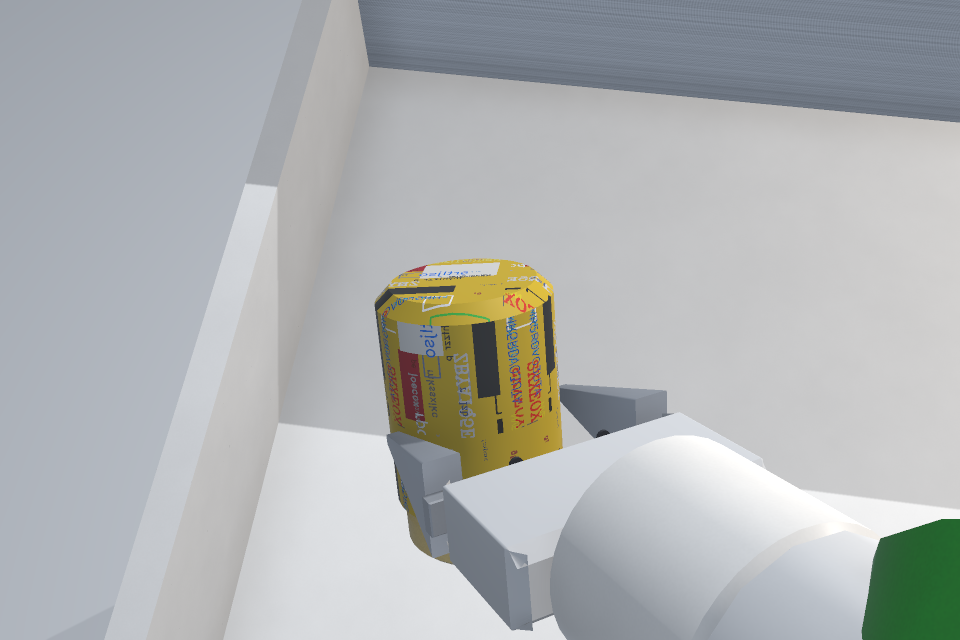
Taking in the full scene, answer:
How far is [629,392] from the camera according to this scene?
358mm

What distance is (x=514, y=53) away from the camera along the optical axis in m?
0.761

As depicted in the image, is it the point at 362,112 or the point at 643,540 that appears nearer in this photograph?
the point at 643,540

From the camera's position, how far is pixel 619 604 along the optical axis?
241 millimetres

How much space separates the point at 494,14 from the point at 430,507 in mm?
507

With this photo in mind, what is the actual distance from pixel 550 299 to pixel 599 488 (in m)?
0.113

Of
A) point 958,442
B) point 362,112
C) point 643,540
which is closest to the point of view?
point 643,540

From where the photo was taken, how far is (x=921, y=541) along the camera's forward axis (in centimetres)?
19.0

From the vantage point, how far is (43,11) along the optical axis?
2133 mm

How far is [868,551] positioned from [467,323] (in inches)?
6.36

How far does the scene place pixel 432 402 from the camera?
35.5 centimetres

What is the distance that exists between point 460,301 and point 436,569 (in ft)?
0.999

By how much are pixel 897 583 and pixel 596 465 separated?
12.6cm

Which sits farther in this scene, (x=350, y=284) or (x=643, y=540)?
(x=350, y=284)

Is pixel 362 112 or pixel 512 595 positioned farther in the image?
pixel 362 112

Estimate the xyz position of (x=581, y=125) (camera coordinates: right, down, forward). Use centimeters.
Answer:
(8.0, -15.2, 76.5)

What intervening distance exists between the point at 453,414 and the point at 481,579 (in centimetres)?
7.7

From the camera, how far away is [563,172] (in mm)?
744

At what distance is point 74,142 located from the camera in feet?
6.438

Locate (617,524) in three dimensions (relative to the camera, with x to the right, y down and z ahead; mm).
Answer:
(35, 53, 252)

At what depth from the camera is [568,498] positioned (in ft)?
0.957

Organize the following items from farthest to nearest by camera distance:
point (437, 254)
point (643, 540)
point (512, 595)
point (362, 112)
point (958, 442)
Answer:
point (362, 112), point (437, 254), point (958, 442), point (512, 595), point (643, 540)

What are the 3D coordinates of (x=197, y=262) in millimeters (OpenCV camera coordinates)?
(-528, -107, 1824)
